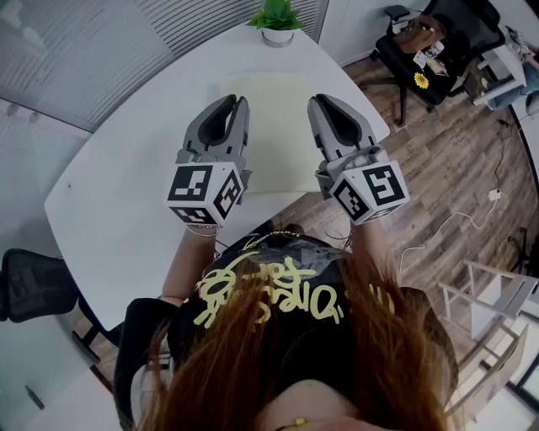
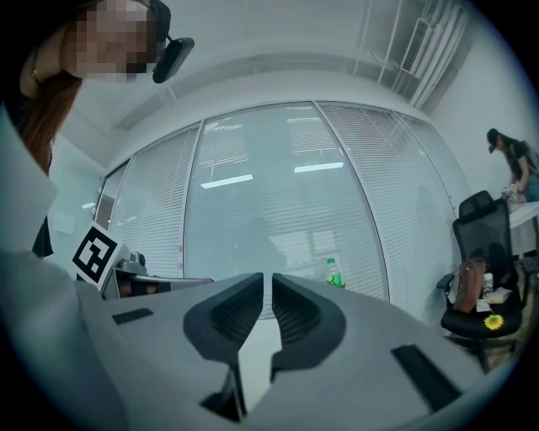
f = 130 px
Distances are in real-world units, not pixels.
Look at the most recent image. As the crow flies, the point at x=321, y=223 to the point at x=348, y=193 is 24.9 centimetres.
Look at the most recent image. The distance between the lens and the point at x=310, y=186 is 67.8 centimetres.
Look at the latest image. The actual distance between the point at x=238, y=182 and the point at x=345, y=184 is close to 62.3 centimetres.
